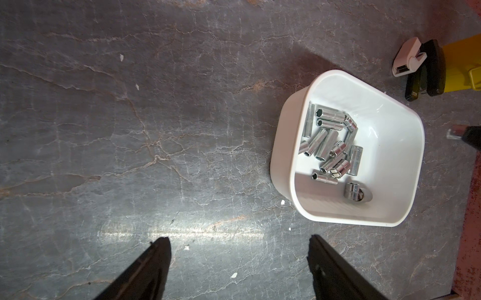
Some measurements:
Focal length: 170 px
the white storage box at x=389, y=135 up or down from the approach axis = down
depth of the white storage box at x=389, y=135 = 297mm
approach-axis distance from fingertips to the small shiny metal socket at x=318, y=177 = 153mm
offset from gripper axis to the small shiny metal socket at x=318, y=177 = right by 124mm, down by 68mm
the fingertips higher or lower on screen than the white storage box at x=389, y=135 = lower
